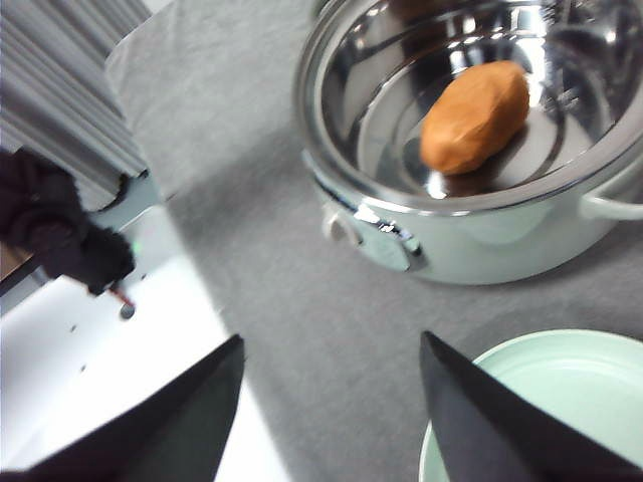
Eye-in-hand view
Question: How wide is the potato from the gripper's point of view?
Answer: 6.0 cm

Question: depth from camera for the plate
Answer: 30.9 cm

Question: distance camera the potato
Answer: 30.7 cm

